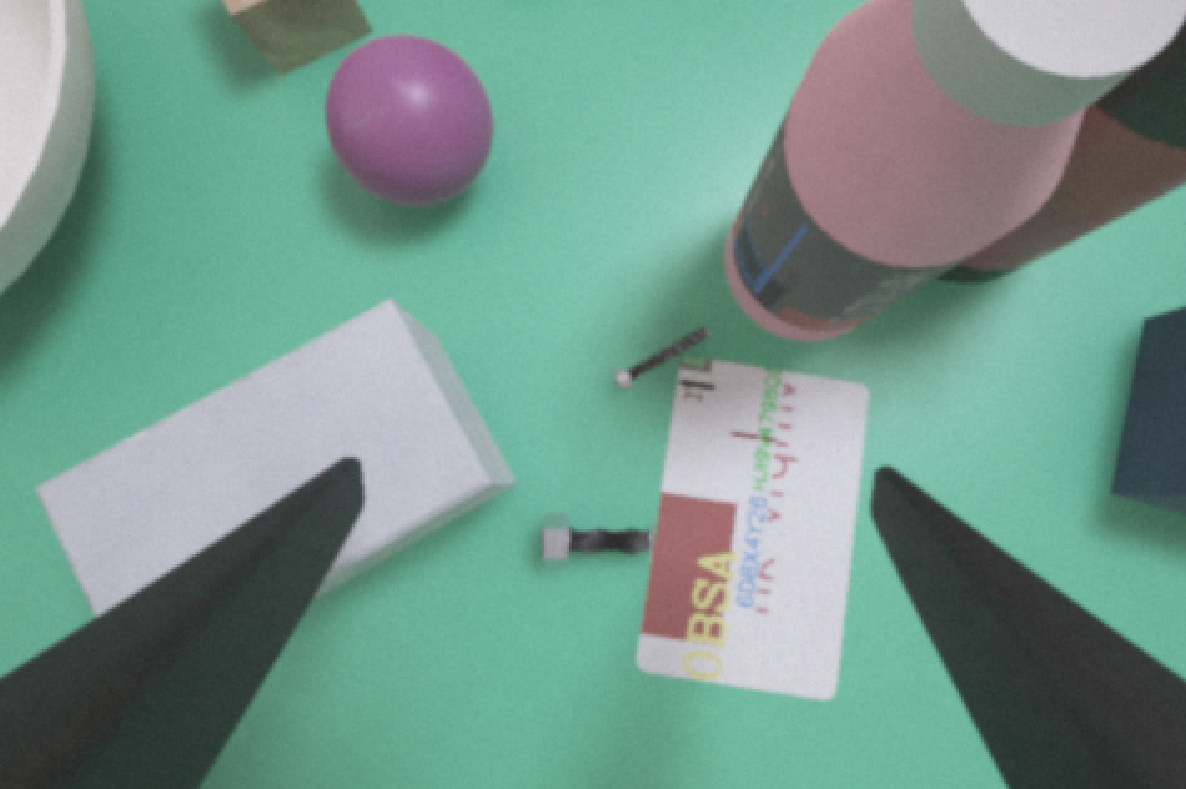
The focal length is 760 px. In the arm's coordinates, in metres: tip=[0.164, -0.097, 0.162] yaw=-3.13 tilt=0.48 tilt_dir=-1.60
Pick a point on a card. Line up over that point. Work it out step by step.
Card: pixel (755, 528)
Where the gripper would land: (615, 482)
Gap right in the image ≈ 0.039 m
Gap up in the image ≈ -0.011 m
Image right, in the arm's axes = (cos(yaw), sin(yaw)) = (cos(-3.13), sin(-3.13)) = (-1.000, -0.012)
Image up, in the arm's axes = (-sin(yaw), cos(yaw)) = (0.012, -1.000)
Move = gap right × image right + gap up × image up = 0.039 × (-1.000, -0.012) + (-0.011) × (0.012, -1.000) = (-0.039, 0.011) m
New position = tip + move = (0.164, -0.097) + (-0.039, 0.011) = (0.125, -0.086) m
Distance to move = √((-0.039)² + 0.011²) = 0.041 m
Lined up before the move (within 0.02 m)? 0.041 ≥ 0.02, so no
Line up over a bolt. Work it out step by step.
Bolt: pixel (588, 540)
Where the gripper would land: (615, 482)
Gap right in the image ≈ -0.006 m
Gap up in the image ≈ -0.016 m
Image right, in the arm's axes = (cos(yaw), sin(yaw)) = (cos(-3.13), sin(-3.13)) = (-1.000, -0.012)
Image up, in the arm's axes = (-sin(yaw), cos(yaw)) = (0.012, -1.000)
Move = gap right × image right + gap up × image up = -0.006 × (-1.000, -0.012) + (-0.016) × (0.012, -1.000) = (0.006, 0.016) m
New position = tip + move = (0.164, -0.097) + (0.006, 0.016) = (0.170, -0.081) m
Distance to move = √(0.006² + 0.016²) = 0.017 m
Lined up before the move (within 0.02 m)? 0.017 < 0.02, so yes
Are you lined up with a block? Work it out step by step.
Block: pixel (275, 450)
Where the gripper would land: (615, 482)
Gap right in the image ≈ -0.072 m
Gap up in the image ≈ 0.005 m
Image right, in the arm's axes = (cos(yaw), sin(yaw)) = (cos(-3.13), sin(-3.13)) = (-1.000, -0.012)
Image up, in the arm's axes = (-sin(yaw), cos(yaw)) = (0.012, -1.000)
Move = gap right × image right + gap up × image up = -0.072 × (-1.000, -0.012) + 0.005 × (0.012, -1.000) = (0.072, -0.004) m
New position = tip + move = (0.164, -0.097) + (0.072, -0.004) = (0.236, -0.101) m
Distance to move = √(0.072² + (-0.004)²) = 0.072 m
Lined up (within 0.02 m)? 0.072 ≥ 0.02, so no
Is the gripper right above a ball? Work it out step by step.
Ball: pixel (408, 121)
Where the gripper would land: (615, 482)
Gap right in the image ≈ -0.051 m
Gap up in the image ≈ 0.084 m
Image right, in the arm's axes = (cos(yaw), sin(yaw)) = (cos(-3.13), sin(-3.13)) = (-1.000, -0.012)
Image up, in the arm's axes = (-sin(yaw), cos(yaw)) = (0.012, -1.000)
Move = gap right × image right + gap up × image up = -0.051 × (-1.000, -0.012) + 0.084 × (0.012, -1.000) = (0.052, -0.083) m
New position = tip + move = (0.164, -0.097) + (0.052, -0.083) = (0.216, -0.180) m
Distance to move = √(0.052² + (-0.083)²) = 0.098 m
Lined up (within 0.02 m)? 0.098 ≥ 0.02, so no
